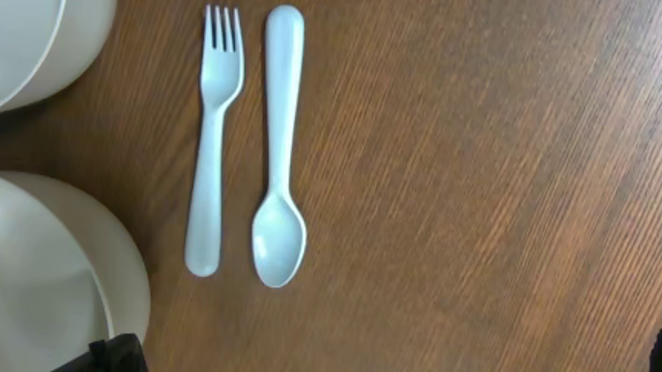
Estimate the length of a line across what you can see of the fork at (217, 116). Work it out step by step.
Physical size ≈ 16.2 cm
Opposite edges: (204, 276), (227, 8)
Size in pixels = √((227 − 204)² + (276 − 8)²) = 269 px
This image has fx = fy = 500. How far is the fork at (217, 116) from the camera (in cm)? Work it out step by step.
Depth = focal length × physical size ÷ size in pixels = 500 × 16.2 ÷ 269 = 30.1 cm
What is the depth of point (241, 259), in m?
0.310
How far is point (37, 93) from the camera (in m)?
0.259
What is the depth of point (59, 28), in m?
0.235
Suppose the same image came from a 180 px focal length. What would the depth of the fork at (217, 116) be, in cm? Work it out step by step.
Depth = focal length × physical size ÷ size in pixels = 180 × 16.2 ÷ 269 = 10.8 cm
